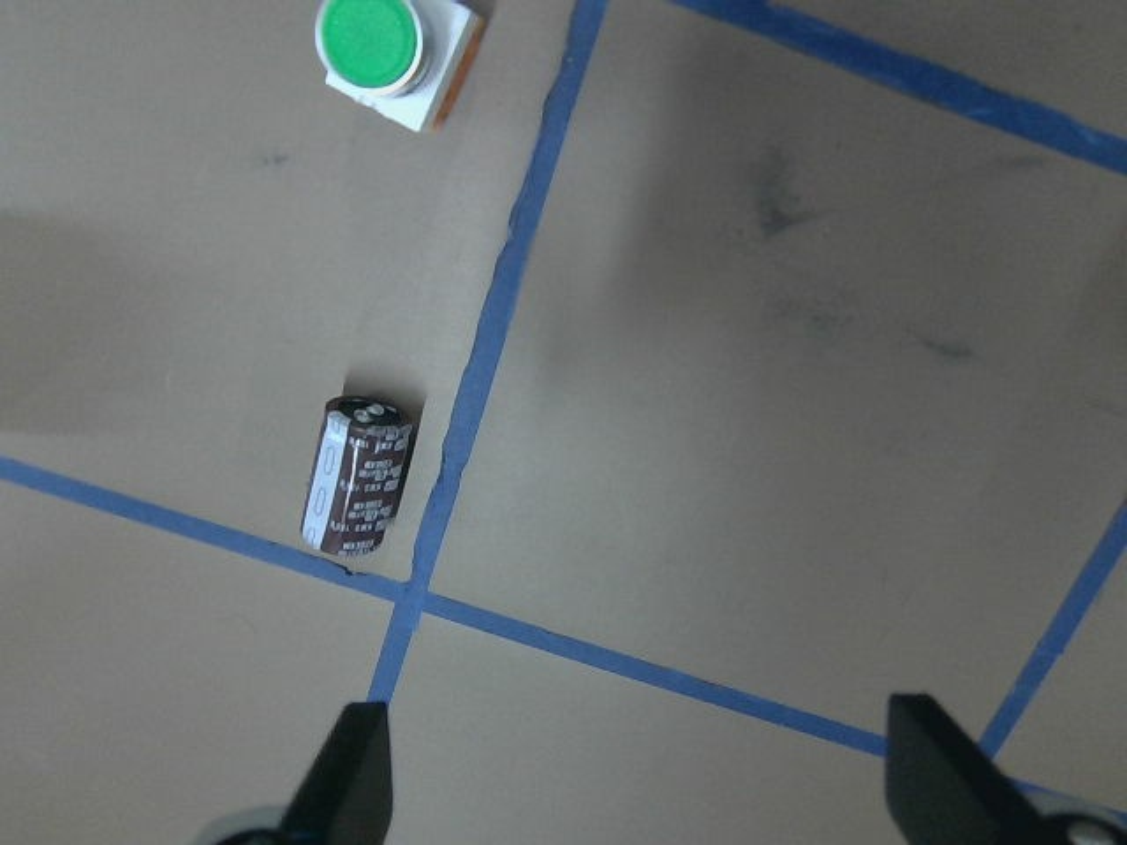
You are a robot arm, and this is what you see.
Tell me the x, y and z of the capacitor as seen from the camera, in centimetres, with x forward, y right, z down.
(27.5, -7.2, 1.9)
